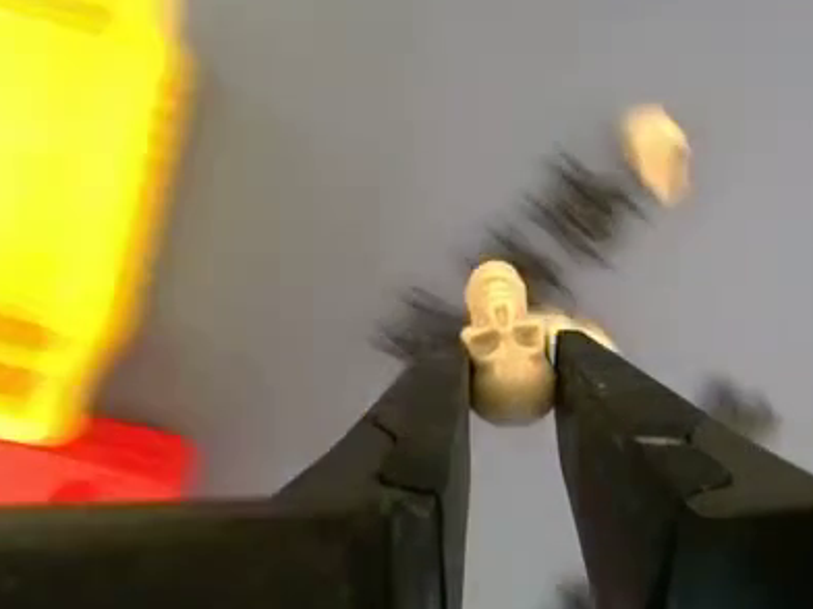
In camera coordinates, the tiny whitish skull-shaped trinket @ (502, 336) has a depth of 4 inches.
